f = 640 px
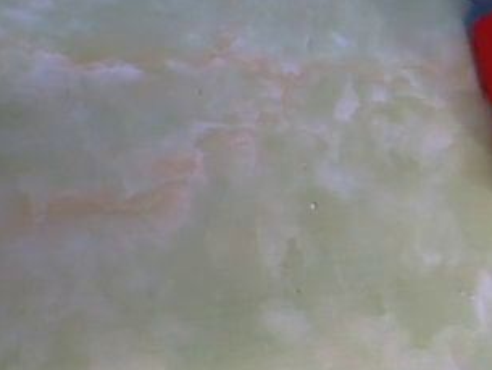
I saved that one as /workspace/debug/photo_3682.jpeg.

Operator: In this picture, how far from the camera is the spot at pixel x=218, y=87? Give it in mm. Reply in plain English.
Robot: Approximately 213 mm.
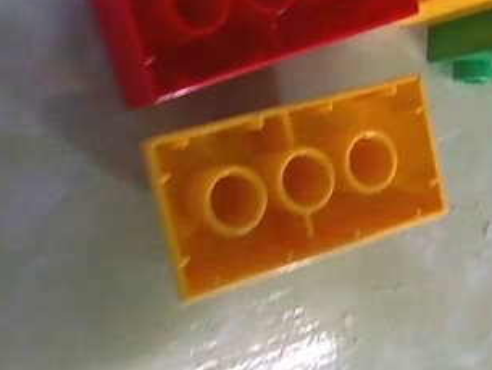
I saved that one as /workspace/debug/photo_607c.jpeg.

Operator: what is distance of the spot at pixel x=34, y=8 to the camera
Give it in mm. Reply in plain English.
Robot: It's 127 mm away.
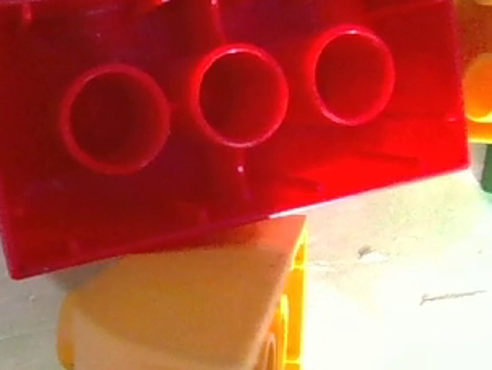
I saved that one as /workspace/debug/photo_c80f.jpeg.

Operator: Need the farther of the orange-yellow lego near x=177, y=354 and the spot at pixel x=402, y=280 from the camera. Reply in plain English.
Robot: The spot at pixel x=402, y=280 is more distant.
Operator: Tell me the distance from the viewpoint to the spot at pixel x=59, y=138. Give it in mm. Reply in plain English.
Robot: I'd estimate 73 mm.
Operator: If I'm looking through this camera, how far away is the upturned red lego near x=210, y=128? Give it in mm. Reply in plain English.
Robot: 78 mm or so.
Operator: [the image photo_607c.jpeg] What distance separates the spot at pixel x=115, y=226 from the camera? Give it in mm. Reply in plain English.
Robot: Its depth is about 137 mm.
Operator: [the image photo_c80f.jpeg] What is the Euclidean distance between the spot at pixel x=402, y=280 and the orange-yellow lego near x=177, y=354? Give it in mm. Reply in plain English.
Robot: Straight line: 68 mm.
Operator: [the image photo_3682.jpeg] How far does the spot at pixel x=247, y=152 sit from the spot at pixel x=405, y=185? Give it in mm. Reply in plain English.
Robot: ~61 mm
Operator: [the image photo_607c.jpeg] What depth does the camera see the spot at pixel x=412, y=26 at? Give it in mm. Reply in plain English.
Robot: That's 168 mm.
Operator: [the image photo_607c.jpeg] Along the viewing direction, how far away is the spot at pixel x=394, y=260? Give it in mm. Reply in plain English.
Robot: Roughly 168 mm.
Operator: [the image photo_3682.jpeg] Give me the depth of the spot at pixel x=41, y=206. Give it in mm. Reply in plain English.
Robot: Close to 185 mm.
